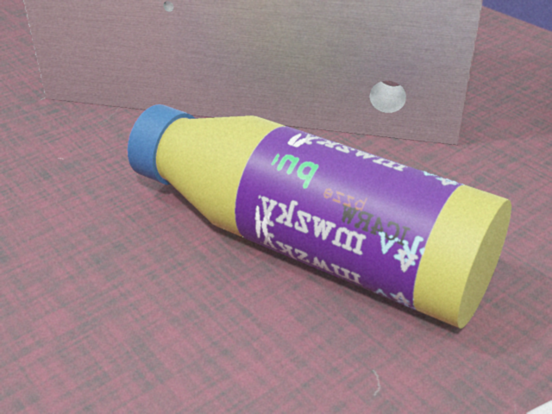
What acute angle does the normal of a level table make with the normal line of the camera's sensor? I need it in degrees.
52
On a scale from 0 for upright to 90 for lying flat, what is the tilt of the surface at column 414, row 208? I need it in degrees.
64
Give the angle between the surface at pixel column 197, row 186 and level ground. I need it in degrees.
79
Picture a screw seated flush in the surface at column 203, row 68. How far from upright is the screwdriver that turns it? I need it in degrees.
90
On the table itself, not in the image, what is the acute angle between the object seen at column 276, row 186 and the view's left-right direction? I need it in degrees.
33
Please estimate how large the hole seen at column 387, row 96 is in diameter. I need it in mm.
16
